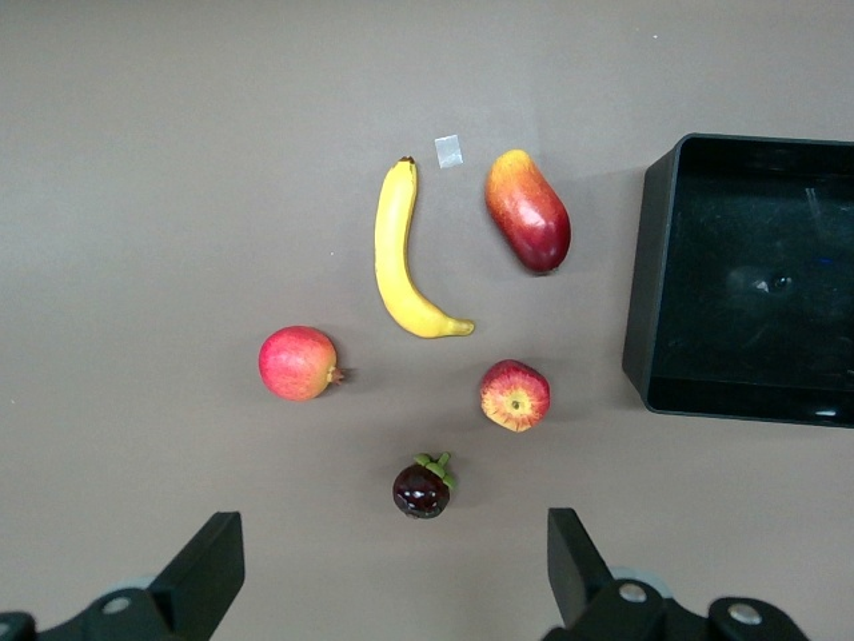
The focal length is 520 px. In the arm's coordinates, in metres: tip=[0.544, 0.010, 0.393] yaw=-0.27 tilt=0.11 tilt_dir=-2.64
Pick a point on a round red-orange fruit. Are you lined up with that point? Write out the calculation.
Round red-orange fruit: pixel (299, 363)
Where the gripper would land: (449, 325)
Error right in the image ≈ -0.147 m
Error up in the image ≈ -0.029 m
Image right, in the arm's axes = (cos(yaw), sin(yaw)) = (cos(-0.27), sin(-0.27)) = (0.964, -0.267)
Image up, in the arm's axes = (-sin(yaw), cos(yaw)) = (0.267, 0.964)
Move = error right × image right + error up × image up = -0.147 × (0.964, -0.267) + (-0.029) × (0.267, 0.964) = (-0.149, 0.011) m
Target = tip + move = (0.544, 0.010) + (-0.149, 0.011) = (0.395, 0.021) m
Distance to move = √((-0.149)² + 0.011²) = 0.149 m
Lined up (within 0.02 m)? 0.149 ≥ 0.02, so no
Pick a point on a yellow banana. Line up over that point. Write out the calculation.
Yellow banana: pixel (398, 254)
Where the gripper would land: (449, 325)
Error right in the image ≈ -0.051 m
Error up in the image ≈ 0.075 m
Image right, in the arm's axes = (cos(yaw), sin(yaw)) = (cos(-0.27), sin(-0.27)) = (0.964, -0.267)
Image up, in the arm's axes = (-sin(yaw), cos(yaw)) = (0.267, 0.964)
Move = error right × image right + error up × image up = -0.051 × (0.964, -0.267) + 0.075 × (0.267, 0.964) = (-0.029, 0.086) m
Target = tip + move = (0.544, 0.010) + (-0.029, 0.086) = (0.515, 0.096) m
Distance to move = √((-0.029)² + 0.086²) = 0.091 m
Lined up before the move (within 0.02 m)? 0.091 ≥ 0.02, so no
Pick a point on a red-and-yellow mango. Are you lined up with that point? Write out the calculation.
Red-and-yellow mango: pixel (529, 211)
Where the gripper would land: (449, 325)
Error right in the image ≈ 0.078 m
Error up in the image ≈ 0.113 m
Image right, in the arm's axes = (cos(yaw), sin(yaw)) = (cos(-0.27), sin(-0.27)) = (0.964, -0.267)
Image up, in the arm's axes = (-sin(yaw), cos(yaw)) = (0.267, 0.964)
Move = error right × image right + error up × image up = 0.078 × (0.964, -0.267) + 0.113 × (0.267, 0.964) = (0.105, 0.088) m
Target = tip + move = (0.544, 0.010) + (0.105, 0.088) = (0.649, 0.098) m
Distance to move = √(0.105² + 0.088²) = 0.137 m
Lined up (within 0.02 m)? 0.137 ≥ 0.02, so no
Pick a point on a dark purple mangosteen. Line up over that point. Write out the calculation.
Dark purple mangosteen: pixel (423, 489)
Where the gripper would land: (449, 325)
Error right in the image ≈ -0.027 m
Error up in the image ≈ -0.167 m
Image right, in the arm's axes = (cos(yaw), sin(yaw)) = (cos(-0.27), sin(-0.27)) = (0.964, -0.267)
Image up, in the arm's axes = (-sin(yaw), cos(yaw)) = (0.267, 0.964)
Move = error right × image right + error up × image up = -0.027 × (0.964, -0.267) + (-0.167) × (0.267, 0.964) = (-0.071, -0.154) m
Target = tip + move = (0.544, 0.010) + (-0.071, -0.154) = (0.473, -0.144) m
Distance to move = √((-0.071)² + (-0.154)²) = 0.170 m
Lined up before the move (within 0.02 m)? 0.170 ≥ 0.02, so no
